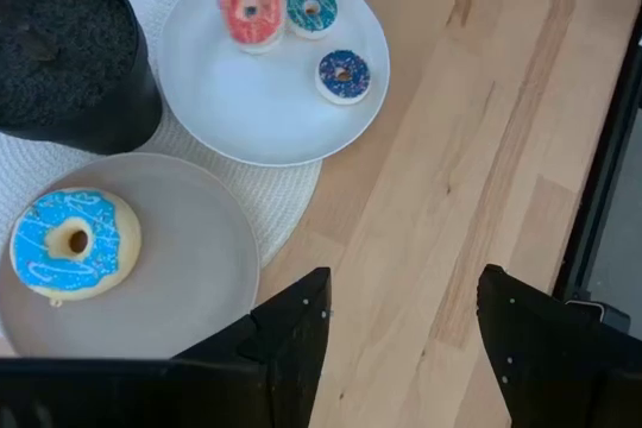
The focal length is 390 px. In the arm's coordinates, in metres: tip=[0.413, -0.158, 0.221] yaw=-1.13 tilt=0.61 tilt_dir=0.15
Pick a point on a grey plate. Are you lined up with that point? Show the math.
Grey plate: pixel (184, 295)
Spot straight below the gripper: (318, 301)
Error right in the picture ≈ -0.107 m
Error up in the picture ≈ 0.004 m
Picture right, in the arm's axes = (cos(yaw), sin(yaw)) = (cos(-1.13), sin(-1.13)) = (0.427, -0.904)
Picture up, in the arm's axes = (-sin(yaw), cos(yaw)) = (0.904, 0.427)
Move = error right × picture right + error up × picture up = -0.107 × (0.427, -0.904) + 0.004 × (0.904, 0.427) = (-0.042, 0.098) m
New position = tip + move = (0.413, -0.158) + (-0.042, 0.098) = (0.371, -0.060) m
Length of the move = √((-0.042)² + 0.098²) = 0.107 m
Lined up (within 0.02 m)? 0.107 ≥ 0.02, so no
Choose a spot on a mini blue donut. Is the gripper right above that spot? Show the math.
Mini blue donut: pixel (344, 76)
Spot straight below the gripper: (318, 301)
Error right in the picture ≈ 0.017 m
Error up in the picture ≈ 0.195 m
Picture right, in the arm's axes = (cos(yaw), sin(yaw)) = (cos(-1.13), sin(-1.13)) = (0.427, -0.904)
Picture up, in the arm's axes = (-sin(yaw), cos(yaw)) = (0.904, 0.427)
Move = error right × picture right + error up × picture up = 0.017 × (0.427, -0.904) + 0.195 × (0.904, 0.427) = (0.184, 0.068) m
New position = tip + move = (0.413, -0.158) + (0.184, 0.068) = (0.597, -0.090) m
Length of the move = √(0.184² + 0.068²) = 0.196 m
Lined up (within 0.02 m)? 0.196 ≥ 0.02, so no
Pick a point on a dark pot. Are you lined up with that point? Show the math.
Dark pot: pixel (111, 126)
Spot straight below the gripper: (318, 301)
Error right in the picture ≈ -0.155 m
Error up in the picture ≈ 0.119 m
Picture right, in the arm's axes = (cos(yaw), sin(yaw)) = (cos(-1.13), sin(-1.13)) = (0.427, -0.904)
Picture up, in the arm's axes = (-sin(yaw), cos(yaw)) = (0.904, 0.427)
Move = error right × picture right + error up × picture up = -0.155 × (0.427, -0.904) + 0.119 × (0.904, 0.427) = (0.041, 0.191) m
New position = tip + move = (0.413, -0.158) + (0.041, 0.191) = (0.454, 0.033) m
Length of the move = √(0.041² + 0.191²) = 0.195 m
Lined up (within 0.02 m)? 0.195 ≥ 0.02, so no
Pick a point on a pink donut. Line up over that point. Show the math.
Pink donut: pixel (253, 17)
Spot straight below the gripper: (318, 301)
Error right in the picture ≈ -0.063 m
Error up in the picture ≈ 0.232 m
Picture right, in the arm's axes = (cos(yaw), sin(yaw)) = (cos(-1.13), sin(-1.13)) = (0.427, -0.904)
Picture up, in the arm's axes = (-sin(yaw), cos(yaw)) = (0.904, 0.427)
Move = error right × picture right + error up × picture up = -0.063 × (0.427, -0.904) + 0.232 × (0.904, 0.427) = (0.183, 0.156) m
New position = tip + move = (0.413, -0.158) + (0.183, 0.156) = (0.596, -0.002) m
Length of the move = √(0.183² + 0.156²) = 0.240 m
Already lined up (within 0.02 m)? 0.240 ≥ 0.02, so no
